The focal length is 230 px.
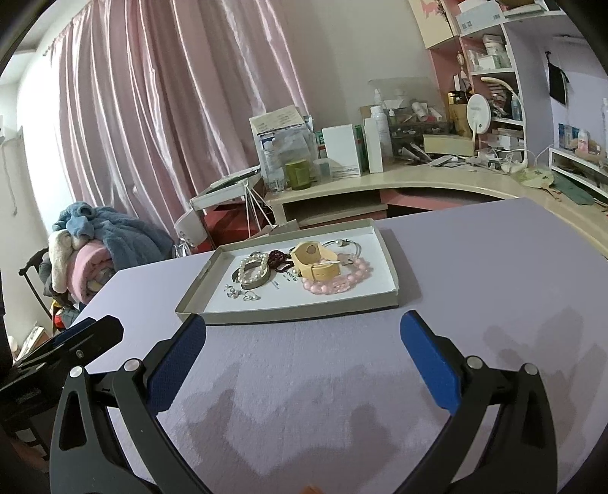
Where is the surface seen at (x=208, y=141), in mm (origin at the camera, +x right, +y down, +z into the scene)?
(-466, -515, 997)

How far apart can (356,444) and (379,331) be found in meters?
0.122

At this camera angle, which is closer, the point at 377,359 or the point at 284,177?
the point at 377,359

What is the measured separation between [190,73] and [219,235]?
829 millimetres

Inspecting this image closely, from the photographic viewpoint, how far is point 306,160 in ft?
2.500

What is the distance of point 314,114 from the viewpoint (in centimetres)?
92.9

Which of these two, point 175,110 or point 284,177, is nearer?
point 284,177

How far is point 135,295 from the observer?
0.417 meters

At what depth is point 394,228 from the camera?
40.1 cm

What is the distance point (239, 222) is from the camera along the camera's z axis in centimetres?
82.9

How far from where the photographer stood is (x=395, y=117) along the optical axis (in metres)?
0.838

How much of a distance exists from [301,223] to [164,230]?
876mm

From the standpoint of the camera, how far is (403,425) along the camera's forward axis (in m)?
0.132

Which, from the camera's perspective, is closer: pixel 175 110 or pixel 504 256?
pixel 504 256

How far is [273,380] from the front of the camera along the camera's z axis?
0.671 ft

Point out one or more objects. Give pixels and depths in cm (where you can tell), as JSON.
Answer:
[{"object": "cream strap", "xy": [316, 262]}, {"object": "pink bead bracelet", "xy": [338, 282]}, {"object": "pearl bracelet", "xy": [253, 265]}, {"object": "shallow grey cardboard tray", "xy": [198, 300], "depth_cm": 34.3}, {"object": "dark bead bracelet", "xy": [279, 258]}]

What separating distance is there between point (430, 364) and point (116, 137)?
5.113 feet

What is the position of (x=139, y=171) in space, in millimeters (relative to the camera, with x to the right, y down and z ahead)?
(-884, -410, 986)
